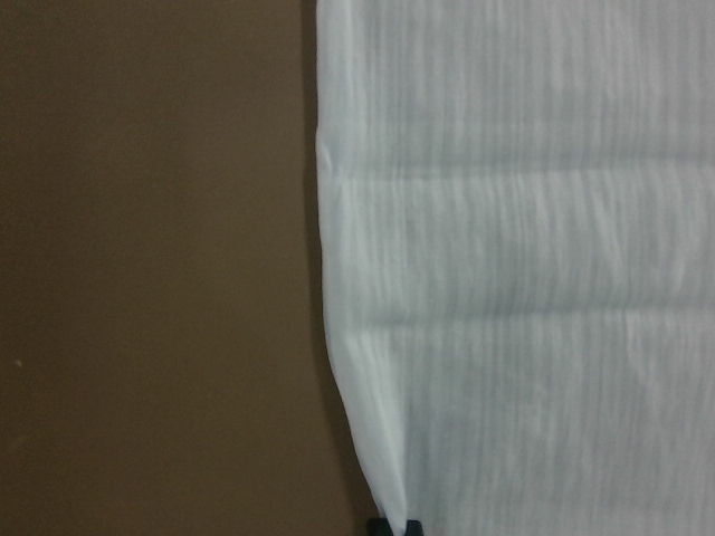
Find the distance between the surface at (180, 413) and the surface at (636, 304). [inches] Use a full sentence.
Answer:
The surface at (180, 413) and the surface at (636, 304) sit about 5.4 inches from each other.
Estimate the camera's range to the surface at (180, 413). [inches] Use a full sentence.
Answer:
The distance between the lens and the surface at (180, 413) is 6.0 inches.
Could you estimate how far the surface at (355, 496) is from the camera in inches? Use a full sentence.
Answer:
The scene depth at the surface at (355, 496) is 6.0 inches.
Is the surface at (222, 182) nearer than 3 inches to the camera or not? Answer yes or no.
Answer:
no
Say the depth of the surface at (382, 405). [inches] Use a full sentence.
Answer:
Along the camera's viewing axis, the surface at (382, 405) is 5.9 inches out.
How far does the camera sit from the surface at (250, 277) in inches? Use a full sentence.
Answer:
From where the picture was taken, the surface at (250, 277) is about 6.0 inches away.
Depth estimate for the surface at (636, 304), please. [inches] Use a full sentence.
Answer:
Judging by eye, the surface at (636, 304) is 5.9 inches from the camera.
